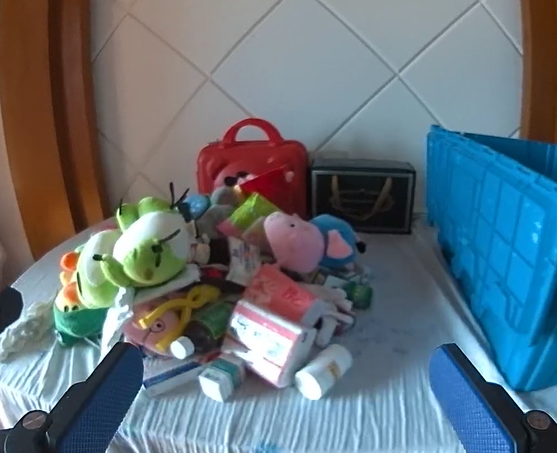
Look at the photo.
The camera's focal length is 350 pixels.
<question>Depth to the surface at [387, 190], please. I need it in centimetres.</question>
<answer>85.3</answer>
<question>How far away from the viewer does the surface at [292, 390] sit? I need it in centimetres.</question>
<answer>44.1</answer>
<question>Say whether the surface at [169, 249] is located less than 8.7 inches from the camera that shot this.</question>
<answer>no</answer>
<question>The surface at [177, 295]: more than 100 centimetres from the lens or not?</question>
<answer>no</answer>
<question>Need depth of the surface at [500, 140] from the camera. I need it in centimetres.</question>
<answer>71.9</answer>
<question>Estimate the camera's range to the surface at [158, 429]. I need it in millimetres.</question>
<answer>376</answer>
